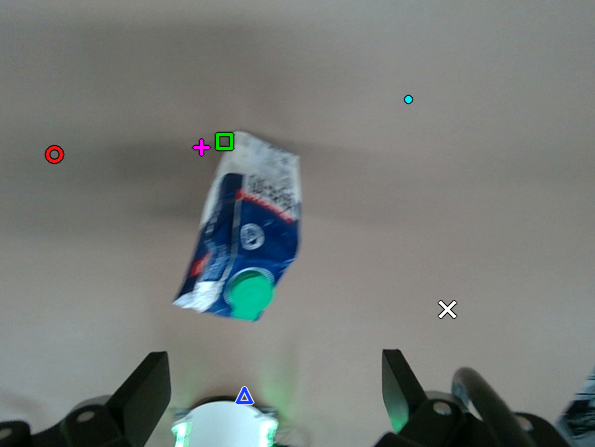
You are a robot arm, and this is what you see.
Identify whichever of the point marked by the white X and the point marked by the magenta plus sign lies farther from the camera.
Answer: The point marked by the white X
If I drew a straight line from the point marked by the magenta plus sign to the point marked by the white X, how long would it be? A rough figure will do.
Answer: 431 mm
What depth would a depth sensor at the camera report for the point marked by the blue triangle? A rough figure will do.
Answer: 646 mm
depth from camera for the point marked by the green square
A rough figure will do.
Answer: 401 mm
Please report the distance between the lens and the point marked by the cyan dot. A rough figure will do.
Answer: 386 mm
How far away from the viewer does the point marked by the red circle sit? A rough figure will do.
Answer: 398 mm
